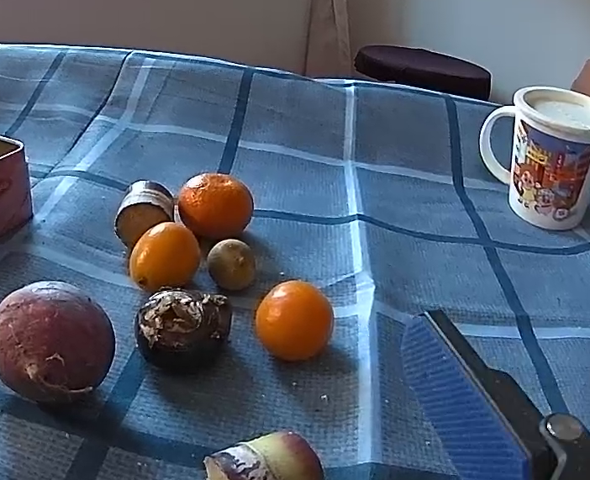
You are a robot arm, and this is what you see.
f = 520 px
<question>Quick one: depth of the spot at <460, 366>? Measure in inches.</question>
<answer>3.8 in or so.</answer>
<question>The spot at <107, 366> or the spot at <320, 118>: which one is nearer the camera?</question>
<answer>The nearer one is the spot at <107, 366>.</answer>
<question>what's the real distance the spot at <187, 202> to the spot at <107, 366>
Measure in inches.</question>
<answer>The distance is about 5.6 in.</answer>
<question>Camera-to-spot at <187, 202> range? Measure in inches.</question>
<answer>I'd estimate 12.1 in.</answer>
